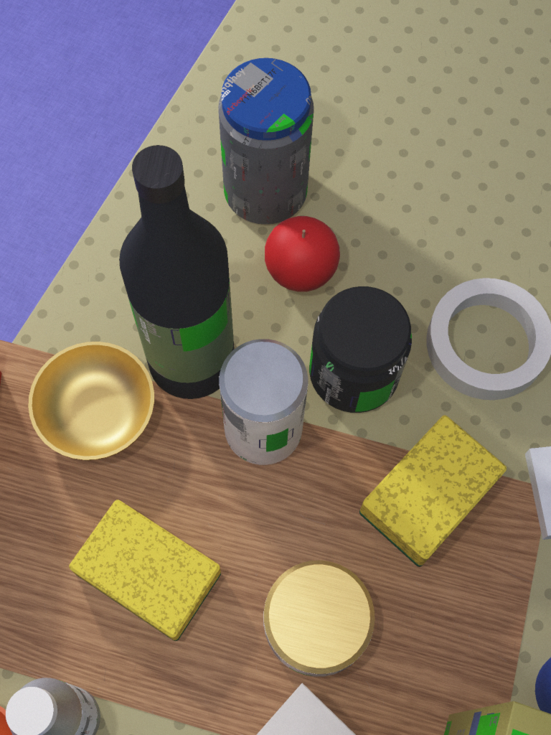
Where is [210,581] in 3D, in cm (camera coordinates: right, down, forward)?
(-5.0, 16.6, 75.9)

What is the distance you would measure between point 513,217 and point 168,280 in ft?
1.316

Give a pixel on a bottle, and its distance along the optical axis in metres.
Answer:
[176,281], 0.654 metres

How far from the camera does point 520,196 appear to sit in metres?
0.923

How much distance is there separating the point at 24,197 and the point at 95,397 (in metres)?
0.875

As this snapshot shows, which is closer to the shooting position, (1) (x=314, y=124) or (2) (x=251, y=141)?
(2) (x=251, y=141)

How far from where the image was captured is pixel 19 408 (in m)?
0.839

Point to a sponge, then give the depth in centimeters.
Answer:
(431,490), 77.9 centimeters

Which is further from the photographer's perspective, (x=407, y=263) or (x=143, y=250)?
(x=407, y=263)

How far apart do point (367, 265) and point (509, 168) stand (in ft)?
0.570

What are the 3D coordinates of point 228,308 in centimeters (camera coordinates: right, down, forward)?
(-3.5, -4.5, 73.8)

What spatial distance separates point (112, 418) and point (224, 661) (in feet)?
0.725

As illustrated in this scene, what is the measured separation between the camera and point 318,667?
0.730 metres

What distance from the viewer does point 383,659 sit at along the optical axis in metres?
0.766

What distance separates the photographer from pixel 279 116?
776mm

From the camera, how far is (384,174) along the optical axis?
3.050 feet

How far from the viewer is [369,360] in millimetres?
754

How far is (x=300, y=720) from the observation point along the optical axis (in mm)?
681
